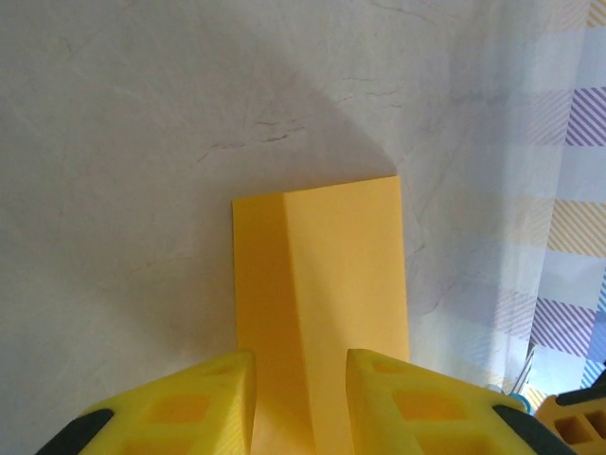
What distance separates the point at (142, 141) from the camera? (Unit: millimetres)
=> 80 mm
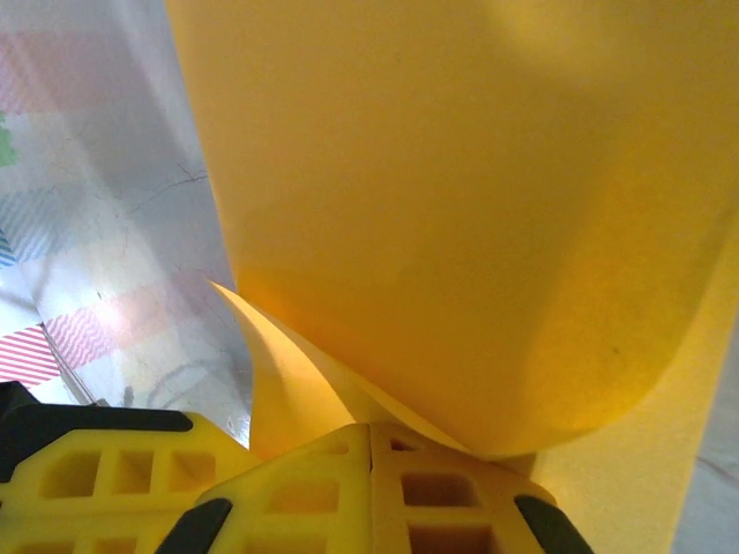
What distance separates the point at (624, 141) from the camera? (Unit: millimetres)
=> 43 mm
